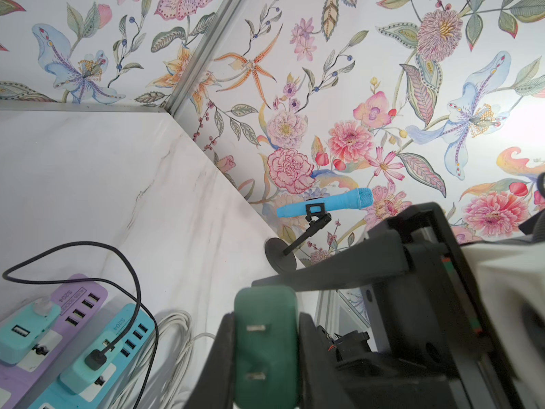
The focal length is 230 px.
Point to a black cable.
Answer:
[96,358]

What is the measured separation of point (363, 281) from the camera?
0.109m

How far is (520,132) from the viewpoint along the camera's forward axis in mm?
533

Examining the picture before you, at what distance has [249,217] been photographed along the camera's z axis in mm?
684

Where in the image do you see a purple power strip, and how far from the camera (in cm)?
[63, 295], 26.5 cm

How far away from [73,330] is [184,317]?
0.141 metres

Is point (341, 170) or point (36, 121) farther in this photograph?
point (341, 170)

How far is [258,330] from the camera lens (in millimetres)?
89

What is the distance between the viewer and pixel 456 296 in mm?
100

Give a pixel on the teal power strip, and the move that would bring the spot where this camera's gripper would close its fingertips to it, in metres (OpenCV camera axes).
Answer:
(119, 324), offset (-0.189, 0.091, 0.190)

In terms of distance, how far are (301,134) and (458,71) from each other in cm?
39.2

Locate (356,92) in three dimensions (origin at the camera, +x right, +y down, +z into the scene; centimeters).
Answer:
(22.3, -28.0, 60.8)

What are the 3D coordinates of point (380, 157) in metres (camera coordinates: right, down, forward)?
(0.299, -0.124, 0.638)

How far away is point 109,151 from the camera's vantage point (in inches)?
18.32

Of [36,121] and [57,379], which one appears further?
[36,121]

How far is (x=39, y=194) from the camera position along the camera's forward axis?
0.332 meters

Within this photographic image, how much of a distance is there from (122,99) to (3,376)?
0.589 meters

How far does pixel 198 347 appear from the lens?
1.190 ft

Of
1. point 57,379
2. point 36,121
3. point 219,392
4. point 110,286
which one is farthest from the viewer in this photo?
point 36,121

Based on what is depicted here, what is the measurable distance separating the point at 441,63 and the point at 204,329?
2.419ft
